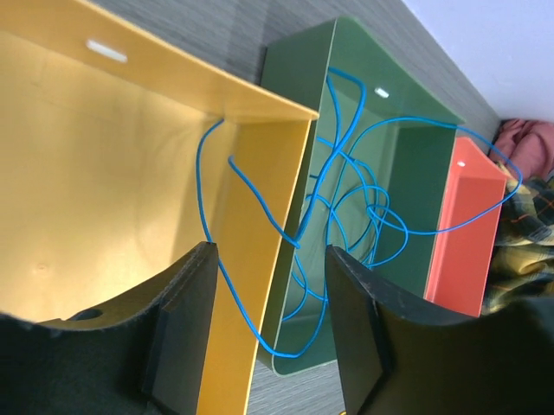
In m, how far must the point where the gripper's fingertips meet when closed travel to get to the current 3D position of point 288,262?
0.031

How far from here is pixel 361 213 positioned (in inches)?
12.55

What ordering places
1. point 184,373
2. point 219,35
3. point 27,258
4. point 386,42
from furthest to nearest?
point 386,42
point 219,35
point 27,258
point 184,373

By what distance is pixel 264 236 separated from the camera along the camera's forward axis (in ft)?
0.590

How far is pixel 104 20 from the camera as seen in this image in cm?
10.1

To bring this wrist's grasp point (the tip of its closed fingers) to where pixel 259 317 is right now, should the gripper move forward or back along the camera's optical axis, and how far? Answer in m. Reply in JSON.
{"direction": "forward", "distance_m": 0.025}

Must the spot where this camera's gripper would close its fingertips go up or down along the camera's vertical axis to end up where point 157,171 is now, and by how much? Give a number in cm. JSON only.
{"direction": "up", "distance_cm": 3.8}

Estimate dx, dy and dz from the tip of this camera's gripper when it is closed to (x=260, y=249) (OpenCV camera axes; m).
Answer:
(-0.006, 0.003, 0.032)

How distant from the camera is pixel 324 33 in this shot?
18.2cm

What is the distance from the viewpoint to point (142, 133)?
17.4 centimetres

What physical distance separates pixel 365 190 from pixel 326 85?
0.100 metres

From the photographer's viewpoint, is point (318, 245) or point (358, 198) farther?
point (358, 198)

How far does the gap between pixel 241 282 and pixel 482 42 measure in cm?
37.1

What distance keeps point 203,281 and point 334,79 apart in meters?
0.195

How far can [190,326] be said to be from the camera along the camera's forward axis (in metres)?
0.096

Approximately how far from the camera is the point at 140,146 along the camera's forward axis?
0.174 meters

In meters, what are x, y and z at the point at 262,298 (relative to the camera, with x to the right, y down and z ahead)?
(-0.008, 0.046, 0.175)

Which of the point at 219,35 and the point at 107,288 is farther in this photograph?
the point at 219,35

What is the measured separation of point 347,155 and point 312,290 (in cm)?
11.9

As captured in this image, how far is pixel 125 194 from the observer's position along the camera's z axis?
172 millimetres

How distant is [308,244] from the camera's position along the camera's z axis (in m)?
0.275

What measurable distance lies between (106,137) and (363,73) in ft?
0.552

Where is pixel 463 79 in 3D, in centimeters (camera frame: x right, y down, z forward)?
(24.3, -17.0, 44.0)

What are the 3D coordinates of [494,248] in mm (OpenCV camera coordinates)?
(349, 63, 542)

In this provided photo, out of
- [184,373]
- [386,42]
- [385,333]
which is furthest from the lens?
[386,42]

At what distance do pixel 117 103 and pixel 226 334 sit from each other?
0.434ft

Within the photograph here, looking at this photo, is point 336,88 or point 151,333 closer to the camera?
point 151,333
